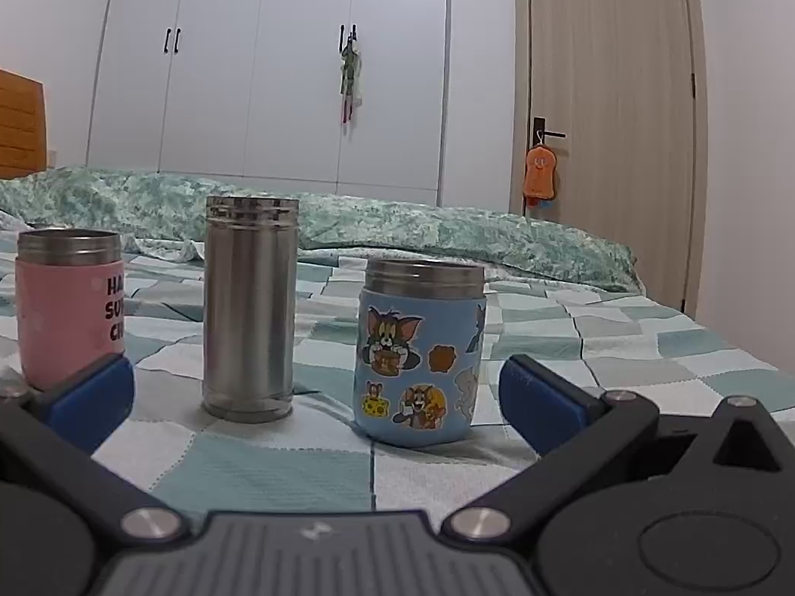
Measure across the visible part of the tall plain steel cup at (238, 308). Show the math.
Real size ≈ 6.2 cm
Edges: (203, 307), (295, 310)
Size in the image = √((295 − 203)² + (310 − 307)²) = 92 px
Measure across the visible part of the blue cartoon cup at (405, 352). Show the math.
Real size ≈ 7.8 cm
Edges: (356, 348), (480, 359)
Size in the image = √((480 − 356)² + (359 − 348)²) = 124 px
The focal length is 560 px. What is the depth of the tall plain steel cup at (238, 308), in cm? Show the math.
Distance = focal length × real size / size in the image = 560 × 6.2 / 92 = 37.7 cm
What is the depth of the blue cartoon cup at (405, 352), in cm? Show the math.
Distance = focal length × real size / size in the image = 560 × 7.8 / 124 = 35.2 cm
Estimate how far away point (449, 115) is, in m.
2.335
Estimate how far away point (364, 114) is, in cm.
240.7
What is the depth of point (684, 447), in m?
0.074
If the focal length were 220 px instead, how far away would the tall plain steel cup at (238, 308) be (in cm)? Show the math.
Distance = focal length × real size / size in the image = 220 × 6.2 / 92 = 14.8 cm
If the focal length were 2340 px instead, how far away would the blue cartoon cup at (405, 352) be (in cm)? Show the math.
Distance = focal length × real size / size in the image = 2340 × 7.8 / 124 = 147.2 cm
